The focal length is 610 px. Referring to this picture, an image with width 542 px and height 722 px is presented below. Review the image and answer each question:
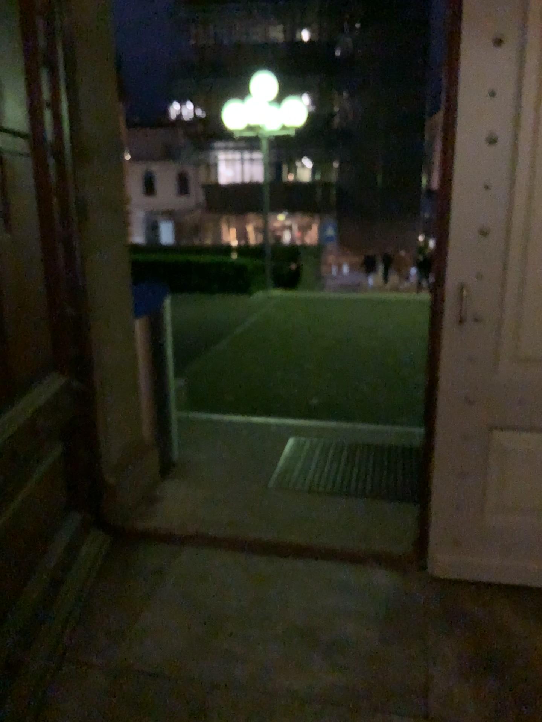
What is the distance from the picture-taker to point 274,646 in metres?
2.10

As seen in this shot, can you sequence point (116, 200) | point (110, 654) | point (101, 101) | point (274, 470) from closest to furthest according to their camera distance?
point (110, 654) < point (101, 101) < point (116, 200) < point (274, 470)

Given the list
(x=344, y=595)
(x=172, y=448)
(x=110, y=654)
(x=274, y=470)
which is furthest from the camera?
(x=172, y=448)

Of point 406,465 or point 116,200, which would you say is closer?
point 116,200

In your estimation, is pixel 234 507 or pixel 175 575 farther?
pixel 234 507

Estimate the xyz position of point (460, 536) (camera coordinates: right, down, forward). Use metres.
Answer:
(0.76, 0.73, 2.44)

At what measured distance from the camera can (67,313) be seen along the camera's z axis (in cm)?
234

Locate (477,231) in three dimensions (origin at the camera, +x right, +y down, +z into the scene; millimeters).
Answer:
(726, -427, 2146)

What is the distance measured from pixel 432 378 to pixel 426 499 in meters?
0.50

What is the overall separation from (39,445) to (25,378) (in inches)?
9.4

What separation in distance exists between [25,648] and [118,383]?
1.24m

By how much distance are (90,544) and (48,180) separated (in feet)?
4.62

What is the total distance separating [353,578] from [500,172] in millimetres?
1634

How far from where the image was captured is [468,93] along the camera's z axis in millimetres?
2049

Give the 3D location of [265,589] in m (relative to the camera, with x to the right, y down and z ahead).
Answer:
(-0.02, 0.93, 2.40)

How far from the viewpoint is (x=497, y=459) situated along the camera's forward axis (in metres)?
2.34

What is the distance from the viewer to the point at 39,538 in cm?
206

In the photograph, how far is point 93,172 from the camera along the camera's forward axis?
8.59ft

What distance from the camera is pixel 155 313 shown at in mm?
3316

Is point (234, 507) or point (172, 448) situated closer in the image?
point (234, 507)

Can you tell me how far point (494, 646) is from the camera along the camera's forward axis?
6.89 ft

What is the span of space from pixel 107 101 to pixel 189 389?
8.47 feet

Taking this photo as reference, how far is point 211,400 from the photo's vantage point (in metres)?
4.62
